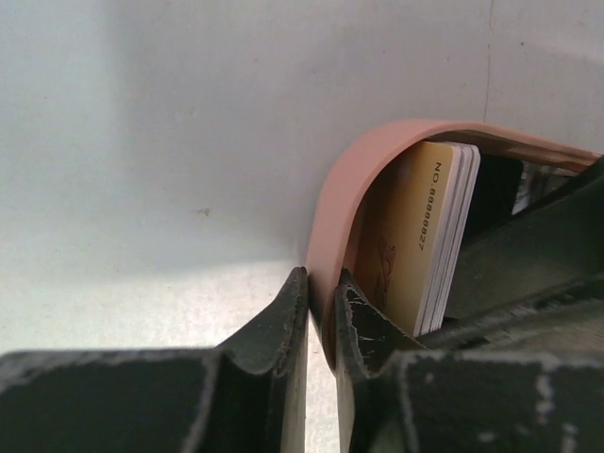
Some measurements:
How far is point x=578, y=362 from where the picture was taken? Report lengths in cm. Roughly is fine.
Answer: Close to 3 cm.
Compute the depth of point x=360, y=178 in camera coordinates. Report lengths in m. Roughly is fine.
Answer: Roughly 0.12 m from the viewpoint.
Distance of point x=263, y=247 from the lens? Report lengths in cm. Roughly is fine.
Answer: 16 cm from the camera.
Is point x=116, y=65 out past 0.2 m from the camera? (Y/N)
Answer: N
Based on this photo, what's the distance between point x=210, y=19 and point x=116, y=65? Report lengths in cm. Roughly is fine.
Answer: Close to 3 cm.
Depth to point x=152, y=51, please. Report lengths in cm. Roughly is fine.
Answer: Estimated at 13 cm.
